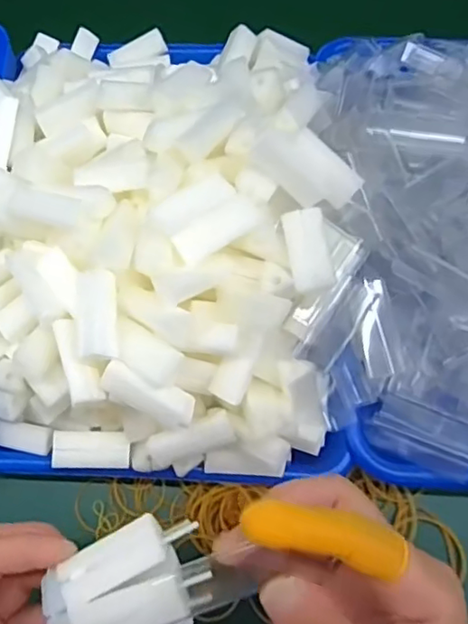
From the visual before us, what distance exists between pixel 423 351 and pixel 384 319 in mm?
30

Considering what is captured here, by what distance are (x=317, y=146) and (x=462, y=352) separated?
0.144 meters

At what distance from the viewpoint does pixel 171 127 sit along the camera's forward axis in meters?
0.305

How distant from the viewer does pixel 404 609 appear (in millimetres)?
239

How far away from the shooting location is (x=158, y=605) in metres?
0.231

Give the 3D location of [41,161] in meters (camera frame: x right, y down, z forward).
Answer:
(-0.116, -0.091, 0.319)

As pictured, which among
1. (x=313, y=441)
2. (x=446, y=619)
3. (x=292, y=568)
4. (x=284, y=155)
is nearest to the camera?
(x=446, y=619)

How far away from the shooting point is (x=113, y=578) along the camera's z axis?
9.19 inches

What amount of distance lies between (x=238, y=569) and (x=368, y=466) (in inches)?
5.01

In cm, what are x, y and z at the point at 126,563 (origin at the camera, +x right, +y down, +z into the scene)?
(-4.7, 10.4, 23.7)

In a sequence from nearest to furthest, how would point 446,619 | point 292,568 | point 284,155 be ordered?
1. point 446,619
2. point 292,568
3. point 284,155

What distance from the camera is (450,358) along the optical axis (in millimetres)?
358

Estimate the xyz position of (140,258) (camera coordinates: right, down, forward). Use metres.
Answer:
(-0.051, -0.029, 0.290)

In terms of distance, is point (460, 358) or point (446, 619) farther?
point (460, 358)

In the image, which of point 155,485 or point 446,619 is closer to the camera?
point 446,619

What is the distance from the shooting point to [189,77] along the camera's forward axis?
1.158 ft

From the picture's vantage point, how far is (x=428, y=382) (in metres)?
0.362

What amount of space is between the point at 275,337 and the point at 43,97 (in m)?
0.218

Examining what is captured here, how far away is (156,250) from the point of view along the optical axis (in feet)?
0.949

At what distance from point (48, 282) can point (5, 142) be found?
0.106 m

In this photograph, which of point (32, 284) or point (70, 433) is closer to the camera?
point (32, 284)

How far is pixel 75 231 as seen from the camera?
29.4cm

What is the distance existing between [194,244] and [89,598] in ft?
0.550
